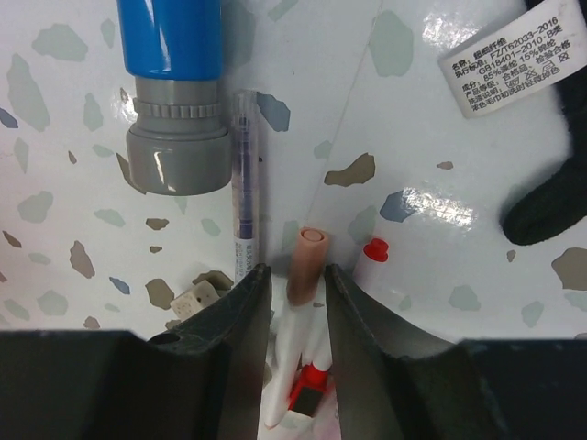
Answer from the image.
To line up the gripper with the pouch, which way, left or right, should the gripper be moved in the camera's view?
1) left
2) right
2
Were the wrist camera rolled upside down about its lens axis, would the small white block seen at (194, 295) show up to the left or right of the beige cap seen at (306, 261)?
1) left
2) right
2
If the gripper drifted off the small white block seen at (194, 295) and ended up over the pouch, which way did it drift, left or right?
1) right
2) left
1
